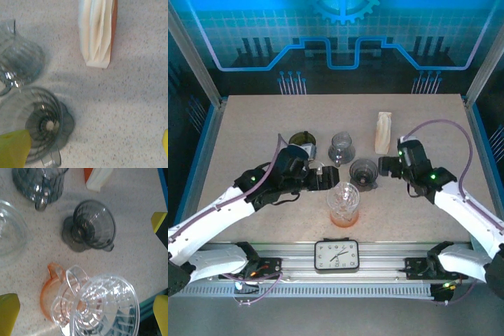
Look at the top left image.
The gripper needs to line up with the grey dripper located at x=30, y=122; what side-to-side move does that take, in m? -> 0.11 m left to line up with the grey dripper located at x=30, y=122.
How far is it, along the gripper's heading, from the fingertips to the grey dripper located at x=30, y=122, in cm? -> 11 cm.
